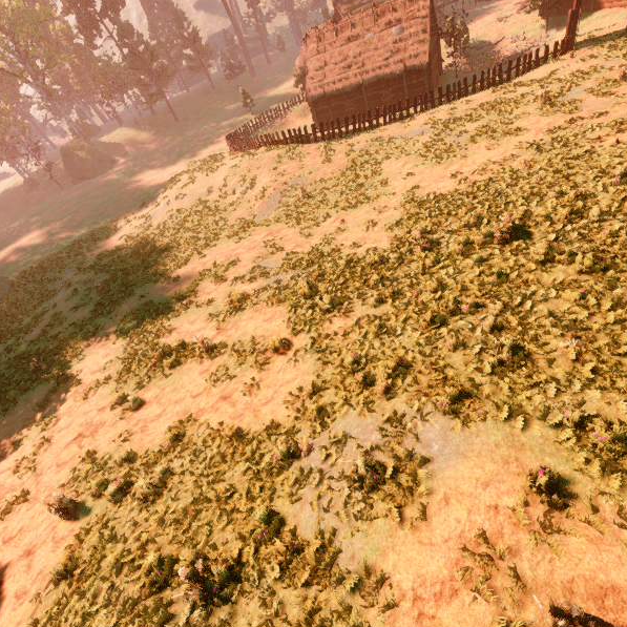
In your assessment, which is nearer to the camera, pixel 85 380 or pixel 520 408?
pixel 520 408

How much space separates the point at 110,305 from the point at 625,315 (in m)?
22.0

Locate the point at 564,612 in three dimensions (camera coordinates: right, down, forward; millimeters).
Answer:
(2910, 3467, 3794)

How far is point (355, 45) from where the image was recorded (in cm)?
3289

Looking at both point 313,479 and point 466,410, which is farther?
point 313,479

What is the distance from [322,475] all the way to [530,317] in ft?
18.5

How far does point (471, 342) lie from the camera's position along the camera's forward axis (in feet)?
24.9

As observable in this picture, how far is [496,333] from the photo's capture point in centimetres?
739

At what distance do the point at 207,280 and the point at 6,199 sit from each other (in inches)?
2503

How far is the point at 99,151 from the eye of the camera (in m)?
54.9

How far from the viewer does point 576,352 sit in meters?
6.14

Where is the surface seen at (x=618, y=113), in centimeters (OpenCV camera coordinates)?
(1358, -887, 1496)

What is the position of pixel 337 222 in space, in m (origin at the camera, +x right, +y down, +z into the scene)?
(1.34, -4.99, 18.47)

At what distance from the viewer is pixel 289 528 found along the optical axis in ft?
20.4

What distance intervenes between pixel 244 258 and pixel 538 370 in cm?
1523

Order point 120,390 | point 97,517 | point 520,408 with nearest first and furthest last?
point 520,408, point 97,517, point 120,390

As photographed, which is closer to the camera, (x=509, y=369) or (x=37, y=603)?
(x=509, y=369)

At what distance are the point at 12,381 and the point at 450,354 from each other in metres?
20.3

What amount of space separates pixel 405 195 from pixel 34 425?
64.0ft

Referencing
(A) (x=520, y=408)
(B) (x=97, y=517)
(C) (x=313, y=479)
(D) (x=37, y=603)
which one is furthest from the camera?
(B) (x=97, y=517)

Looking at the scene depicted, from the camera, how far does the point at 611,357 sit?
5.81m

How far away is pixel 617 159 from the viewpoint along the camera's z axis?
12.0 m

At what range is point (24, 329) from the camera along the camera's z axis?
2102 cm
